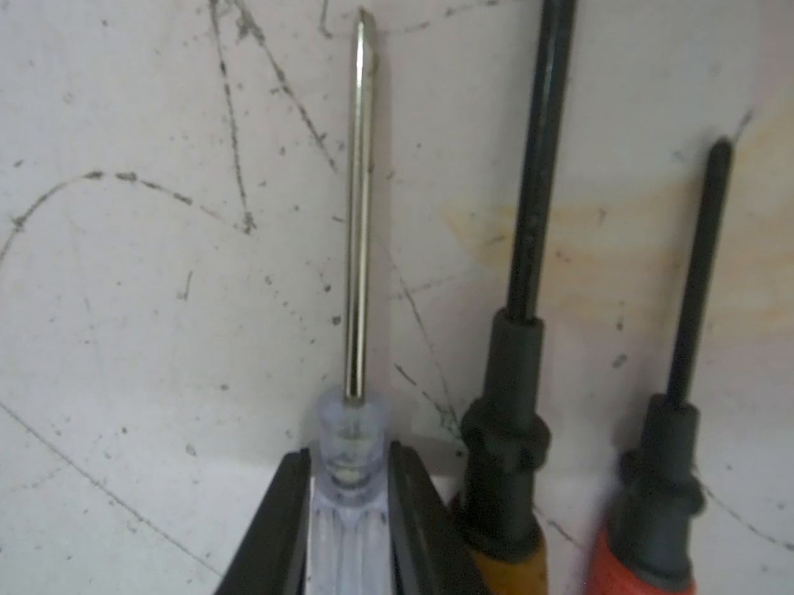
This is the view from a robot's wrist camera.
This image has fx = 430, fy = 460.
Should the hand be moved left or right to match up with the orange handle at pixel x=630, y=594?
right
What depth would a depth sensor at the camera report for the orange handle at pixel x=630, y=594?
8.7 cm
